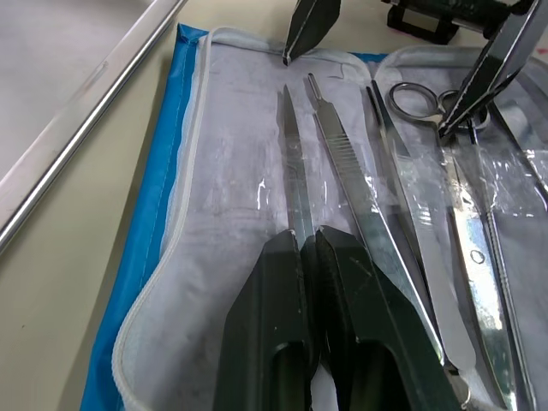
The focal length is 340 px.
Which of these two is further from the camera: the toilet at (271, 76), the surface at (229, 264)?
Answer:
not in view
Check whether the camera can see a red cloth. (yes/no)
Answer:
no
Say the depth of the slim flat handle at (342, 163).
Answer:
~12.3 cm
